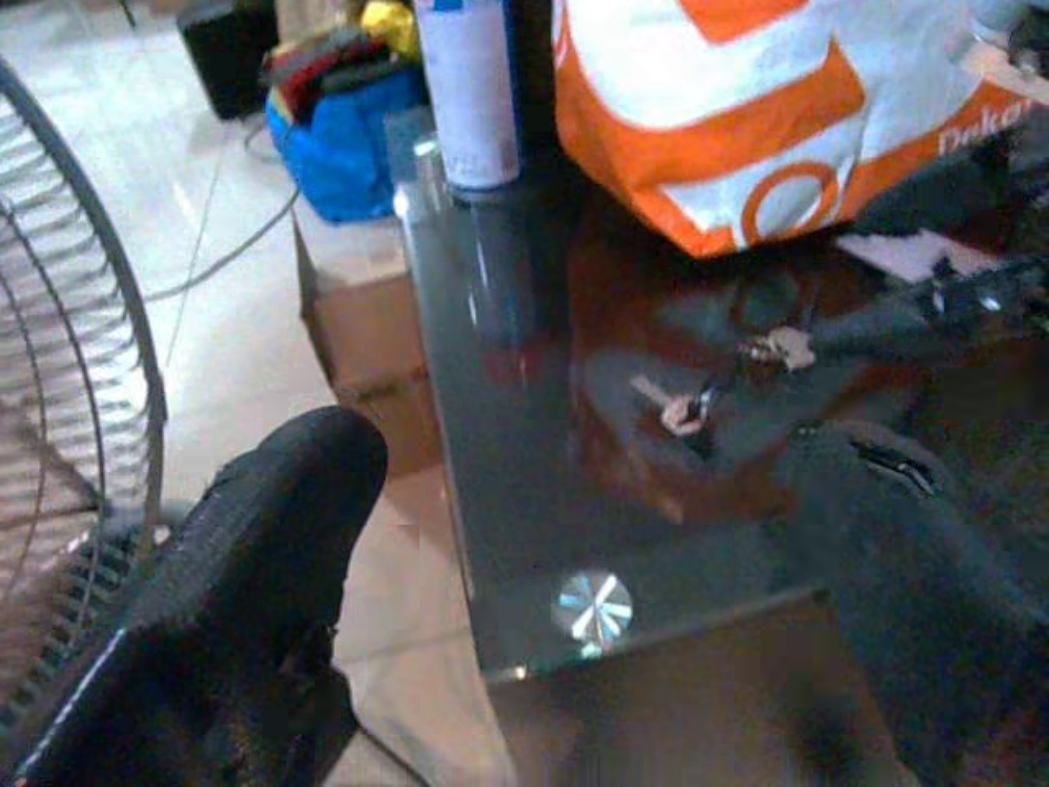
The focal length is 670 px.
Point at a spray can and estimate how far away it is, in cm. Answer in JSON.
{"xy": [467, 50], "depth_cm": 42.4}
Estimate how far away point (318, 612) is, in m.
0.08
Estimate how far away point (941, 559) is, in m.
0.07
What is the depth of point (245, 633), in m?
0.07
